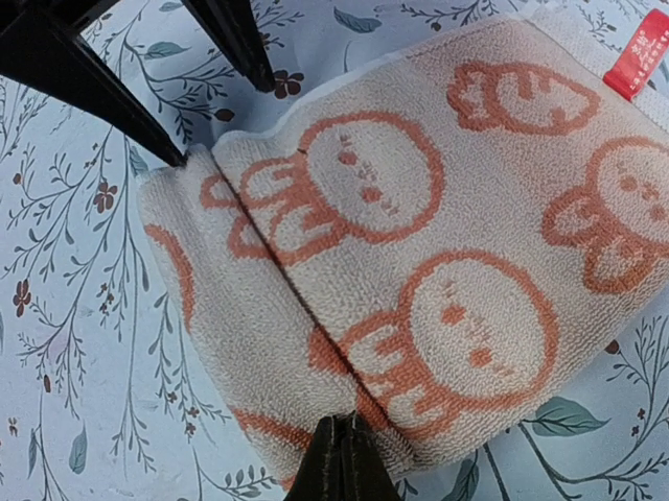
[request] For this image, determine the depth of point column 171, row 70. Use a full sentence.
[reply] The range from the camera to point column 171, row 70 is 153 mm.
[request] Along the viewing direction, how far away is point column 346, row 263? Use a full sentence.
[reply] Relative to the camera, point column 346, row 263 sits at a depth of 100 mm.
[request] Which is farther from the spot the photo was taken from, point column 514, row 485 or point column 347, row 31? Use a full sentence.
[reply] Comparing point column 347, row 31 and point column 514, row 485, the more distant object is point column 347, row 31.
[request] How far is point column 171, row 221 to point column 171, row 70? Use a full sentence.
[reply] The vector from point column 171, row 221 to point column 171, row 70 has a length of 98 mm.
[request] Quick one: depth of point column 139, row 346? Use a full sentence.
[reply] From where the picture was taken, point column 139, row 346 is about 118 mm away.
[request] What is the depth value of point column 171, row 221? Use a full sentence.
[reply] In this image, the depth of point column 171, row 221 is roughly 108 mm.
